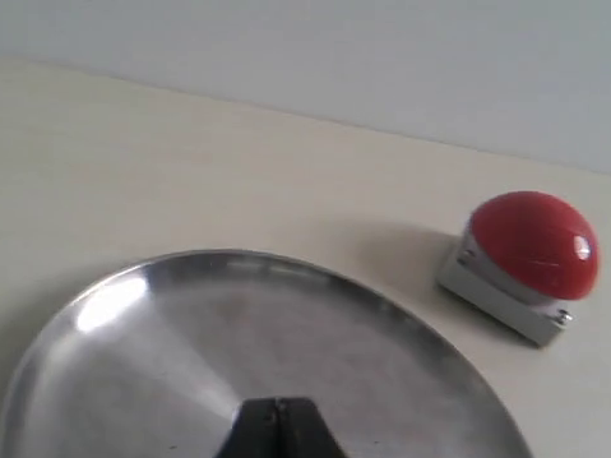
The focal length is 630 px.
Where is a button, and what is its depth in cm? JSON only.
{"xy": [535, 244], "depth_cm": 39.0}
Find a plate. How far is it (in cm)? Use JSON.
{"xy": [121, 384], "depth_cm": 30.2}
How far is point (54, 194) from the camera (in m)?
0.394
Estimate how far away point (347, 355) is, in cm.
36.2
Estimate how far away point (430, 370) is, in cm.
36.7
